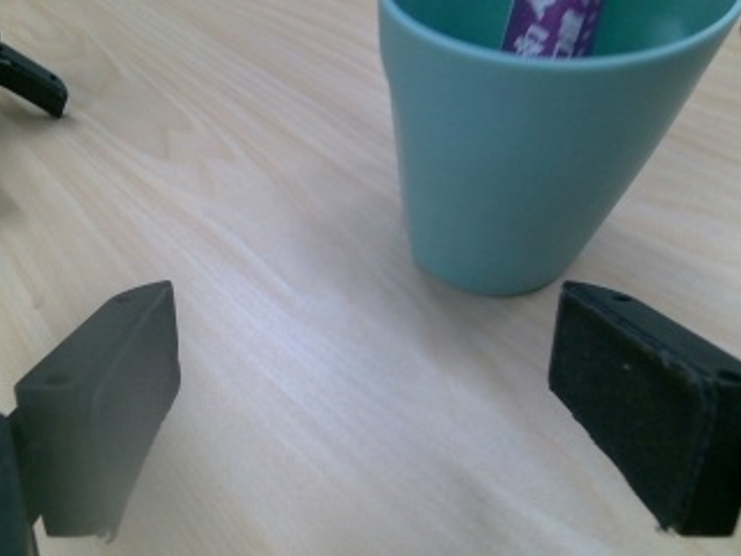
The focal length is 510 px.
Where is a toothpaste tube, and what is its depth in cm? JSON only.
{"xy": [552, 26], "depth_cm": 13.4}
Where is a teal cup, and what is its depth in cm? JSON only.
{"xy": [531, 133], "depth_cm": 11.8}
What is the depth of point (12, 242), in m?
0.235
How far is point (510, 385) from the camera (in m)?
0.169
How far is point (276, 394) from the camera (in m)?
0.177
